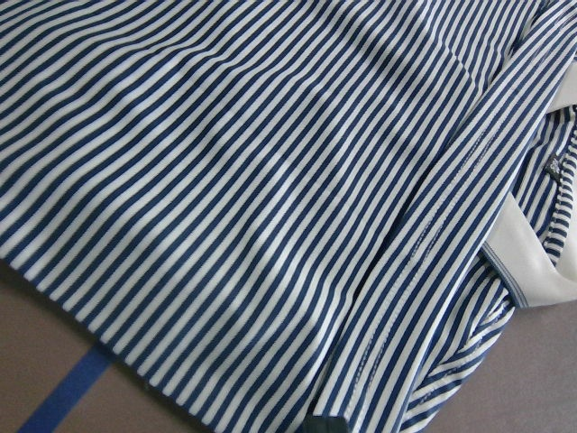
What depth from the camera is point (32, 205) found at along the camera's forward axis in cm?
17.2

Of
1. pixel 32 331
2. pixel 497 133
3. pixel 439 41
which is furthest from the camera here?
pixel 439 41

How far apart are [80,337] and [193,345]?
1.75 inches

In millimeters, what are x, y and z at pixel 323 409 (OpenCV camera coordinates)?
(14, 84, 179)

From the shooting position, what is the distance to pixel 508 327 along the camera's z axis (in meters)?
0.23

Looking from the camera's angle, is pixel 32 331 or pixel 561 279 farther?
pixel 561 279

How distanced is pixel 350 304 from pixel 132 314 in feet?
0.33

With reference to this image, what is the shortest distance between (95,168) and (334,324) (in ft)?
0.42

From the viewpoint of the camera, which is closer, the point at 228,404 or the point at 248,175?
the point at 228,404

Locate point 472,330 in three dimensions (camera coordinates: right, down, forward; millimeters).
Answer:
(93, 59, 212)

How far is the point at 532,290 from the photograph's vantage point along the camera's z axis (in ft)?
0.75

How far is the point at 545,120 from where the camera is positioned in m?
0.29

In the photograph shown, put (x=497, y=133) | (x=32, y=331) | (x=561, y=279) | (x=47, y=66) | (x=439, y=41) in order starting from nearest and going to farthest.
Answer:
(x=32, y=331), (x=47, y=66), (x=561, y=279), (x=497, y=133), (x=439, y=41)

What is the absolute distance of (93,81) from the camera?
19.4 cm

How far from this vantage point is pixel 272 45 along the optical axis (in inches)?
9.53

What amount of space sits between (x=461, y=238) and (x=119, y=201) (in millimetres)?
170

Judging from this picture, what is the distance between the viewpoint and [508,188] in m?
0.24

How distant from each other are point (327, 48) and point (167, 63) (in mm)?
98

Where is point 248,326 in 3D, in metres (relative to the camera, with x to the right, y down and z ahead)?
(-0.018, 0.048, 0.181)

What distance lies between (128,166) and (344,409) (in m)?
0.14

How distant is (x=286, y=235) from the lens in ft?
0.66

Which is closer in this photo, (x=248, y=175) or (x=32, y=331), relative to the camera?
(x=32, y=331)

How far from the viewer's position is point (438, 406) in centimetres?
19.8
